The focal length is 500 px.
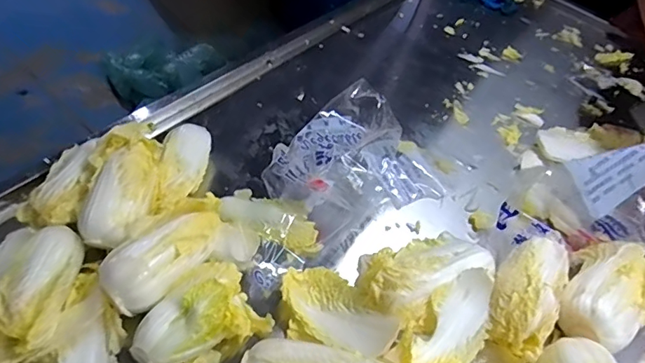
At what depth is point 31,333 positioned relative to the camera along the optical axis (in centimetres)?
43.6

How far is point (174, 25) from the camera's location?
2117 millimetres

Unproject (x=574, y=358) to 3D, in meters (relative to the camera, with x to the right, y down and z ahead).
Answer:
(0.222, 0.156, 0.437)

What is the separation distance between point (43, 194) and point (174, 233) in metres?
0.151

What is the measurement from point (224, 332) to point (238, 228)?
119 millimetres

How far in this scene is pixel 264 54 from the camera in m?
0.745

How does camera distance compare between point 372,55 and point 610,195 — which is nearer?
point 610,195

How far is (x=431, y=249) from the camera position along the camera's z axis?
505mm

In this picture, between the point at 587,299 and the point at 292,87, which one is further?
the point at 292,87

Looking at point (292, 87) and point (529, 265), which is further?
point (292, 87)

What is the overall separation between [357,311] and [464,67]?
0.482m

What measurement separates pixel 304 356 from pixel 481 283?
182mm

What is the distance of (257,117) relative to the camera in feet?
2.237

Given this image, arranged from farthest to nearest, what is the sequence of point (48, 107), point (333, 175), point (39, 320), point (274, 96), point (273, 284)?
point (48, 107) > point (274, 96) > point (333, 175) > point (273, 284) > point (39, 320)

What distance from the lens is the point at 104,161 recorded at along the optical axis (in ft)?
1.701

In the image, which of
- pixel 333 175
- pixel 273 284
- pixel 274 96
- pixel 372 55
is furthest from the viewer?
pixel 372 55

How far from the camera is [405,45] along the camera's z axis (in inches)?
32.53

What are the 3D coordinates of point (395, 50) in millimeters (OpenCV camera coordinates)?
(120, -215, 815)

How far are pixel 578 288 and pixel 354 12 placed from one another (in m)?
0.582

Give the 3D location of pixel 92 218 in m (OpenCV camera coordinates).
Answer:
(-0.229, 0.037, 0.495)

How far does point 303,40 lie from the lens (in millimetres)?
795

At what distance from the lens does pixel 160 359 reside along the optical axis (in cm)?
43.7

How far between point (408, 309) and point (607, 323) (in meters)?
0.187
